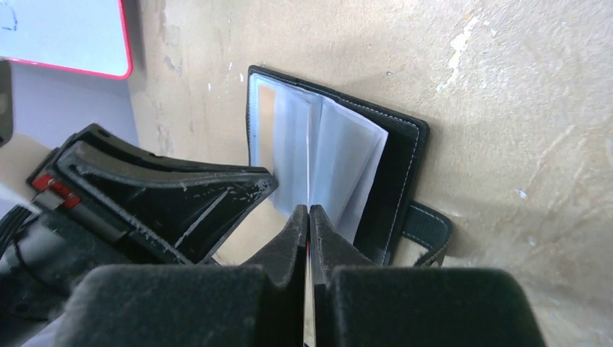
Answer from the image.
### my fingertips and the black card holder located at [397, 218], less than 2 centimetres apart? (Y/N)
N

